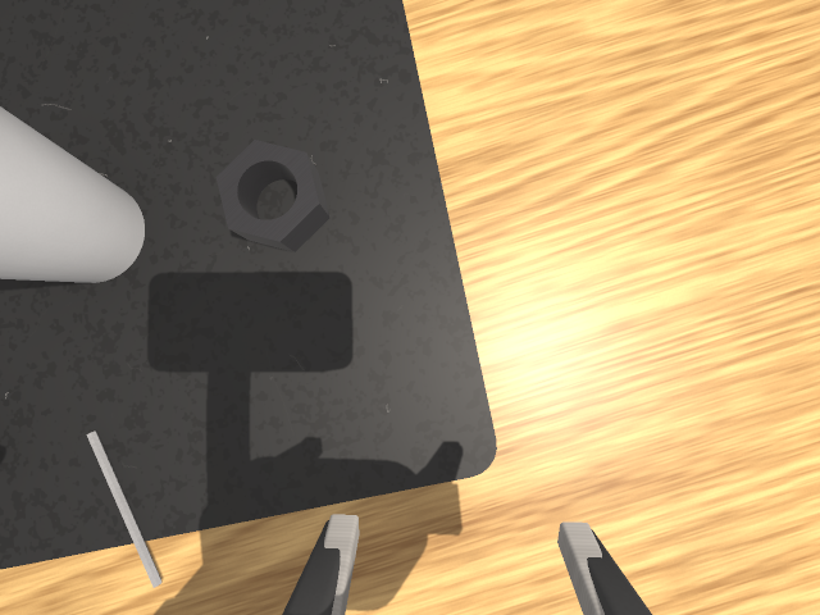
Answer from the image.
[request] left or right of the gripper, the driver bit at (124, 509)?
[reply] left
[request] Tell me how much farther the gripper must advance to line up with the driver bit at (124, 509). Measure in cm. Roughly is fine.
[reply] 6 cm
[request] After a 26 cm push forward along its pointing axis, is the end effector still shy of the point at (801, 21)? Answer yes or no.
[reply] no
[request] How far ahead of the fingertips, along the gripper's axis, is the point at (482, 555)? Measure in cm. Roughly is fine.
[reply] 6 cm
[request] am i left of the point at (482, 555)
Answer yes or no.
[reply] yes
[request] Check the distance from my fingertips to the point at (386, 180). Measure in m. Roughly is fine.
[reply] 0.15 m
